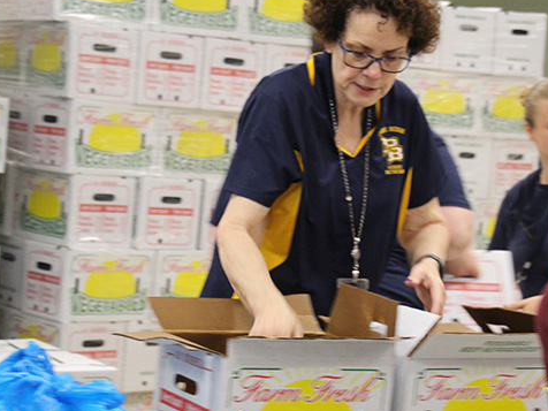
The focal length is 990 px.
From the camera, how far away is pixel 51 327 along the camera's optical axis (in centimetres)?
478

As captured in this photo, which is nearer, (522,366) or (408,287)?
(522,366)

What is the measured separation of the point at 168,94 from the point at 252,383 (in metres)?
3.26

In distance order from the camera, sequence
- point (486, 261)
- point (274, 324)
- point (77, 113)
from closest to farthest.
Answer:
point (274, 324), point (486, 261), point (77, 113)

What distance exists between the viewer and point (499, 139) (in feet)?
17.8

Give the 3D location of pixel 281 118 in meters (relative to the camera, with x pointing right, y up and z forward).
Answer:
(0.02, 0.19, 2.11)

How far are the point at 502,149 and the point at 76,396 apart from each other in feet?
13.8

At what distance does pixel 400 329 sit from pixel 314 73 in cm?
60

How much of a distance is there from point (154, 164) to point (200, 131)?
279 mm

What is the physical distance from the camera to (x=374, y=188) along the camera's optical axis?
2.24 m

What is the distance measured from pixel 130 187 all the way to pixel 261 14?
1064mm

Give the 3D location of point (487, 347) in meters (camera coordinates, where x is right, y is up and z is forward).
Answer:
(0.39, -0.26, 1.80)

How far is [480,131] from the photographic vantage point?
5.39 meters

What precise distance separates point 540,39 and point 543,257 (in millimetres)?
2381

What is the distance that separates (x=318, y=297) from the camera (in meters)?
2.25

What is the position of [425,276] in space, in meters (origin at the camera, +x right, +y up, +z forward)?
(0.35, -0.16, 2.25)

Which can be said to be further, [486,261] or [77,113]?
[77,113]

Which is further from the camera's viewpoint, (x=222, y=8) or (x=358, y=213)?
(x=222, y=8)

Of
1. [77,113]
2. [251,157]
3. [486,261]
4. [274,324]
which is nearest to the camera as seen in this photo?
[274,324]

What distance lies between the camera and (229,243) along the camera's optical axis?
1.97 m

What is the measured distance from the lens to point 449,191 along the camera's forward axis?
3251mm

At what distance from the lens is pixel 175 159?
15.9 ft

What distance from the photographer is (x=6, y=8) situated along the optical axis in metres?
5.12
